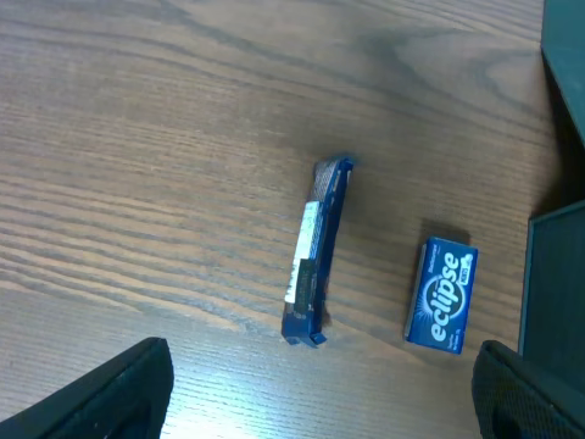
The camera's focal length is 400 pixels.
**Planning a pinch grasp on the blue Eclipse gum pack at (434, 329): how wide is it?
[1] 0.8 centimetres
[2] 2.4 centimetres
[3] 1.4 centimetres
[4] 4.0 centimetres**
[4]

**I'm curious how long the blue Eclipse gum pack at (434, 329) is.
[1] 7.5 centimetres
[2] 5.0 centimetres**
[1]

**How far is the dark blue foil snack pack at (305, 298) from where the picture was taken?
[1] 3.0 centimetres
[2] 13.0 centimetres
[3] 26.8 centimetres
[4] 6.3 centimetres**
[3]

